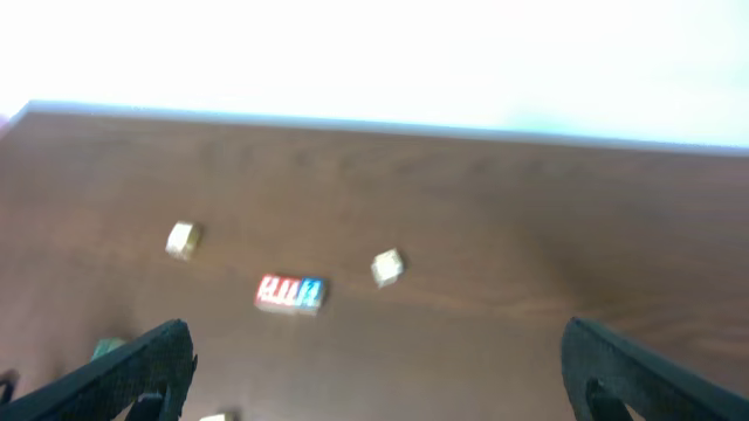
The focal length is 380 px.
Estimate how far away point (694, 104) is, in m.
0.60
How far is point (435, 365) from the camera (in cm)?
49.9
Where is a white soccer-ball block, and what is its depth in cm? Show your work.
Pixel: (185, 233)
Opposite edges: (177, 257), (188, 222)
Span in the image = √((188 − 177)² + (257 − 222)²) = 37 px
Actual span ≈ 6.2 cm
Distance = focal length × actual span / span in the image = 380 × 6.2 / 37 = 63.7 cm
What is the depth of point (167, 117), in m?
0.83
